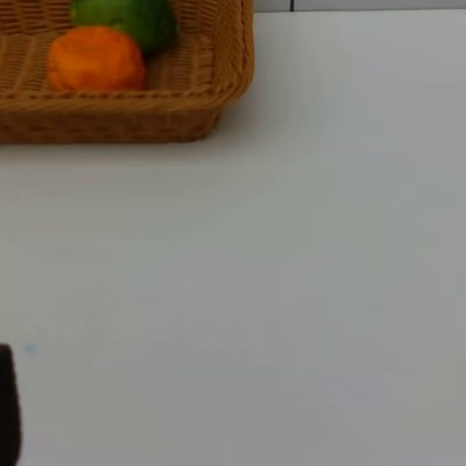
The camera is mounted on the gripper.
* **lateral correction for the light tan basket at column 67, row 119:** left
